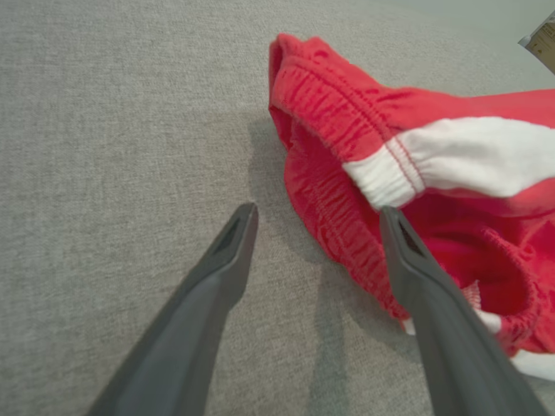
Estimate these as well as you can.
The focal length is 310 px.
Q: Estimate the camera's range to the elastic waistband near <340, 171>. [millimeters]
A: Roughly 120 millimeters.
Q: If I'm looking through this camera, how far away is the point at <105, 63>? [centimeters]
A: I'd say 14.8 centimeters.
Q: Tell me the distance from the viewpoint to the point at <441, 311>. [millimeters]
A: Around 68 millimeters.
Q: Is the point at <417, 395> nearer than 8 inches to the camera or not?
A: yes
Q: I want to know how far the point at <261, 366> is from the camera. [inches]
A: Close to 4.2 inches.
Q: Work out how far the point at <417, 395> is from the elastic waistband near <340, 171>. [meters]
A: I'd say 0.096 meters.
